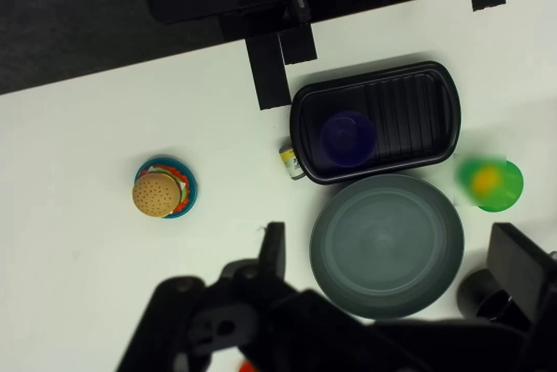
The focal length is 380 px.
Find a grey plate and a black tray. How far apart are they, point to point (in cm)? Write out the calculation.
Grey plate: at (387, 236), depth: about 64.1 cm
Black tray: at (406, 96), depth: about 58.3 cm
Difference across the image: about 22.5 cm
Depth difference = 64.1 - 58.3 = 5.8 cm
Distance = sqrt(difference across the image^2 + depth difference^2) = sqrt(22.5^2 + 5.8^2) = 23.2 cm
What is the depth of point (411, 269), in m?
0.655
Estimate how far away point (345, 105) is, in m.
0.586
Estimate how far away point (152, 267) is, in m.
0.659
